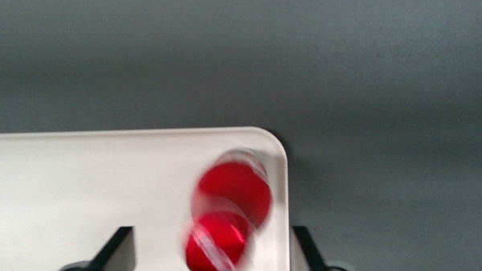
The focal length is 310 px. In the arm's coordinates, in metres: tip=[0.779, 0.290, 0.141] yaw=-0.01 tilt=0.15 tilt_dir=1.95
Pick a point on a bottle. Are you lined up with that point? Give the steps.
Bottle: pixel (229, 223)
Where the gripper would land: (209, 236)
Offset right in the picture ≈ 0.012 m
Offset up in the picture ≈ 0.013 m
Picture right, in the arm's axes = (cos(yaw), sin(yaw)) = (cos(-0.01), sin(-0.01)) = (1.000, -0.010)
Picture up, in the arm's axes = (-sin(yaw), cos(yaw)) = (0.010, 1.000)
Move = offset right × picture right + offset up × picture up = 0.012 × (1.000, -0.010) + 0.013 × (0.010, 1.000) = (0.012, 0.013) m
Target = tip + move = (0.779, 0.290) + (0.012, 0.013) = (0.791, 0.303) m
Distance to move = √(0.012² + 0.013²) = 0.018 m
Lined up (within 0.02 m)? 0.018 < 0.02, so yes
